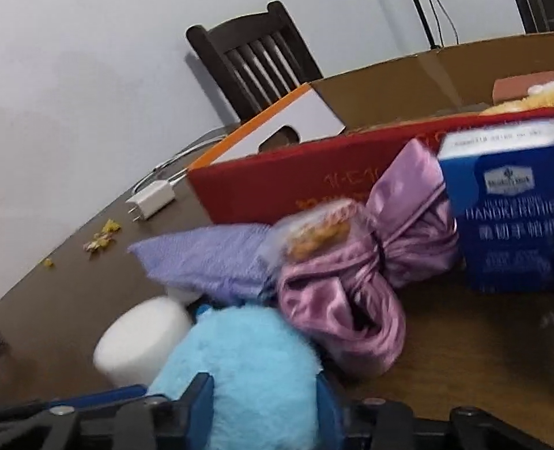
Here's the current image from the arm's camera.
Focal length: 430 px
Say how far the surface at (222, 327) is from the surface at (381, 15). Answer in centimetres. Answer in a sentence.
The Euclidean distance from the surface at (222, 327) to the surface at (381, 15) measures 194.5 centimetres.
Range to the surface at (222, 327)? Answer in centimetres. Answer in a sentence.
Relative to the camera, the surface at (222, 327) sits at a depth of 15.6 centimetres.
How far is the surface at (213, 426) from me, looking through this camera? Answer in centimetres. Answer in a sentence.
The estimated depth of the surface at (213, 426) from the camera is 12.5 centimetres.
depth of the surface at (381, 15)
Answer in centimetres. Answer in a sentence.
As far as I can tell, the surface at (381, 15) is 174.7 centimetres from the camera.
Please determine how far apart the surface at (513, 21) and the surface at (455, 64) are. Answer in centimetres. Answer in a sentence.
The distance of the surface at (513, 21) from the surface at (455, 64) is about 155.0 centimetres.
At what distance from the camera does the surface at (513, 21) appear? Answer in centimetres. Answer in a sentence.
The camera depth at the surface at (513, 21) is 147.2 centimetres.
